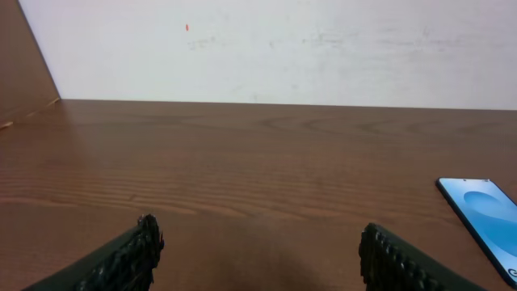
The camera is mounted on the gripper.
Need depth of the phone from the camera. [mm] -> 317
How far across, left or right, is the phone from the jaws (mm)? Use signs: + is right. -> 276
